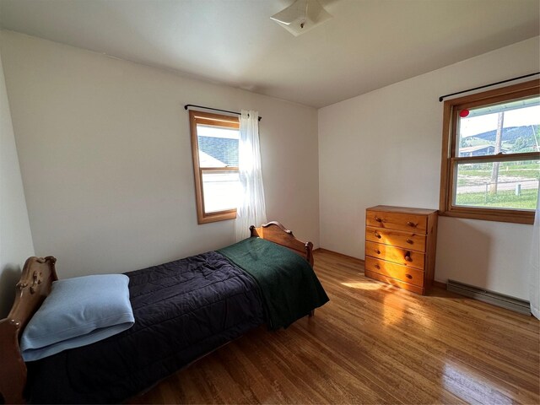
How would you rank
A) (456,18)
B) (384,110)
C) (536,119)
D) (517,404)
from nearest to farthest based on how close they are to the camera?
(517,404) < (456,18) < (536,119) < (384,110)

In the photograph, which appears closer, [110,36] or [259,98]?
[110,36]

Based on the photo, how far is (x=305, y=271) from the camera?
1938 millimetres

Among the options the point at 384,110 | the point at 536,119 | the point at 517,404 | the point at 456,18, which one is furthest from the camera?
the point at 384,110

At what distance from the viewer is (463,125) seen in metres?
2.32

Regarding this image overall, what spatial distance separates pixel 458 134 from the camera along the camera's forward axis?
236cm

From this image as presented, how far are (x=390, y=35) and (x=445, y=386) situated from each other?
2535mm

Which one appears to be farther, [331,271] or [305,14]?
[331,271]

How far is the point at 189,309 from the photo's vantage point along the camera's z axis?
4.69 ft

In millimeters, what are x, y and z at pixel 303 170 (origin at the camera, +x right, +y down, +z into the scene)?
(539, -526, 3439)

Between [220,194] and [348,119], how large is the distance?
2.19 meters

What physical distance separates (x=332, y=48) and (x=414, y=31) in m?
0.62

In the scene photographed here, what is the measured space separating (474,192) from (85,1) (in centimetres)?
364

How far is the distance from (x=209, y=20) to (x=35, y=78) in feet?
4.51

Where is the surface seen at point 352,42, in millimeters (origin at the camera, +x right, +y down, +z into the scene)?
(689, -1338, 1779)

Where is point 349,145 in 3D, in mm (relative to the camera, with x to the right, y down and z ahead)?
(1207, -862, 3219)

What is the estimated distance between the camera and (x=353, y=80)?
2.53 meters

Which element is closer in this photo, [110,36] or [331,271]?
[110,36]

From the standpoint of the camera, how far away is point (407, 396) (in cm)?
129

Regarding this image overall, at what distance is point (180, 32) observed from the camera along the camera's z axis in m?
1.57

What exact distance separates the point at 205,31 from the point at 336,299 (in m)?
2.74

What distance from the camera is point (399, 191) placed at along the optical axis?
277 cm

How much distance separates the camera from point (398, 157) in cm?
274
